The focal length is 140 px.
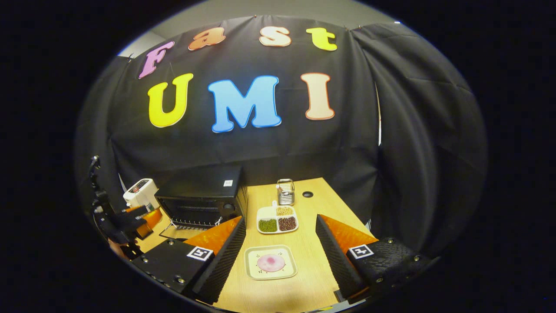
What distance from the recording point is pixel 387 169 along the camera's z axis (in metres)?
0.583

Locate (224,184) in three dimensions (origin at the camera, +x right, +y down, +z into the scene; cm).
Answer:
(-18.8, 9.6, 44.9)

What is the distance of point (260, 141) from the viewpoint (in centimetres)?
61.5

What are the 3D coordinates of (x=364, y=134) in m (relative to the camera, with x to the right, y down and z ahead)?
(0.457, -0.150, 0.627)

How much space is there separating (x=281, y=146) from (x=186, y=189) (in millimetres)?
458

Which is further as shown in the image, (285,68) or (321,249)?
(285,68)

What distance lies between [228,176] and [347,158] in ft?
1.985

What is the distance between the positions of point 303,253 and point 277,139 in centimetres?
52.9

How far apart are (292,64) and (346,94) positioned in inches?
12.28

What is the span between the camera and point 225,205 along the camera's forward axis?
38.4 cm

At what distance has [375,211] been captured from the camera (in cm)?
67.7

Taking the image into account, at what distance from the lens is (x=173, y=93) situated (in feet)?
1.491

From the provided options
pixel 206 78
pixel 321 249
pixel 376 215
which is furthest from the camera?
pixel 376 215

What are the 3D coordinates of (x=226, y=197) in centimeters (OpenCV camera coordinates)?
(-15.5, 12.7, 37.7)

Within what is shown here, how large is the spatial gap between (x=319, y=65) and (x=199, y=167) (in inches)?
32.21

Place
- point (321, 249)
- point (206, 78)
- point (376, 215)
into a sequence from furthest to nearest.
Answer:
point (376, 215), point (206, 78), point (321, 249)

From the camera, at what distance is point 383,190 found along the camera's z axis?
62.2cm

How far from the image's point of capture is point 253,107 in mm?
553

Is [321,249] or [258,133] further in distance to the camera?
[258,133]

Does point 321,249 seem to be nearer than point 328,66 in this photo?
Yes

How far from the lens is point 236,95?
0.518m

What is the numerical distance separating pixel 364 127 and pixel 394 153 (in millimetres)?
227

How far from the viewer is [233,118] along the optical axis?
558 millimetres
